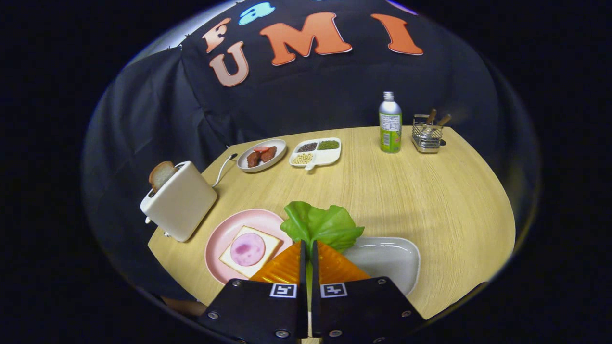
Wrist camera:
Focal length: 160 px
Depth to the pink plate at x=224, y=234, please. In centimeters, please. 29.5
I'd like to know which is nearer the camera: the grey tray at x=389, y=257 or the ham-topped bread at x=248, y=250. grey tray
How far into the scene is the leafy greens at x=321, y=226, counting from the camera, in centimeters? 15.1
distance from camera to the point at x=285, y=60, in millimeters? 534
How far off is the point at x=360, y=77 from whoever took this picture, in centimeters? 50.7
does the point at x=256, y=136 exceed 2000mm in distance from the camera No.
